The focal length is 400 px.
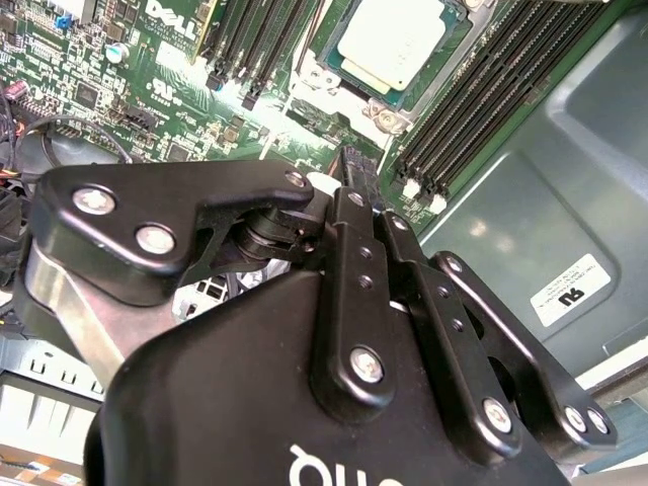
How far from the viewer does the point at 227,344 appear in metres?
0.066

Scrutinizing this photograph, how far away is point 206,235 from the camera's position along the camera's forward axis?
0.328 ft

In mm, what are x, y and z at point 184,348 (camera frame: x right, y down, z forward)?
(-21, 17, 62)

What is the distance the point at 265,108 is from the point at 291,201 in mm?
137

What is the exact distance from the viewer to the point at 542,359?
0.338ft

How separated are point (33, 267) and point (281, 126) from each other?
182mm

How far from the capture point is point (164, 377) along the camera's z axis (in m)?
0.057

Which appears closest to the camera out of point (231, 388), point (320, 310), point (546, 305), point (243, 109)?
point (231, 388)

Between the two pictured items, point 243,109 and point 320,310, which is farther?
point 243,109

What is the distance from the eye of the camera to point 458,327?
9.2cm

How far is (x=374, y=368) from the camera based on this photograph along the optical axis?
0.069 meters

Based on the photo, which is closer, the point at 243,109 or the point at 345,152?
the point at 345,152

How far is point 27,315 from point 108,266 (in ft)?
0.099

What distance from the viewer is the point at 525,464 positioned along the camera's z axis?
2.92 inches

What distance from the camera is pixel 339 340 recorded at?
69 mm

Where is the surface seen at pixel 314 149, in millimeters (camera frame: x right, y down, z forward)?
(-4, -56, 246)

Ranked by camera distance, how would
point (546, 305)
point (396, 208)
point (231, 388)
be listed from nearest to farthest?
point (231, 388)
point (546, 305)
point (396, 208)

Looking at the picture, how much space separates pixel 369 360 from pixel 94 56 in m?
0.234

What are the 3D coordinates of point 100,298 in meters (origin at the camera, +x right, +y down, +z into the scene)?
(-0.040, 0.010, 0.072)

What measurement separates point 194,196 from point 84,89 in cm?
19.4

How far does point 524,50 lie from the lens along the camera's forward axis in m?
0.207

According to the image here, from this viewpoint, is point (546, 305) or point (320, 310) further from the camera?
point (546, 305)
